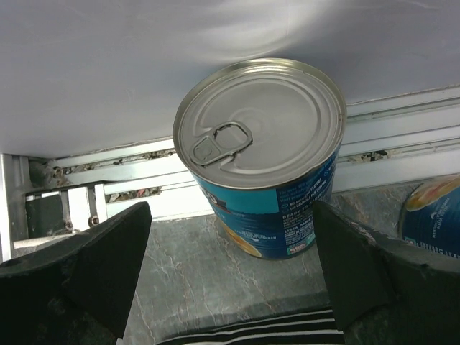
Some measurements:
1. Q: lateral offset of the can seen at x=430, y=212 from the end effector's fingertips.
128 mm to the right.
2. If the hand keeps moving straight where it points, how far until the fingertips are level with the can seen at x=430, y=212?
12 mm.
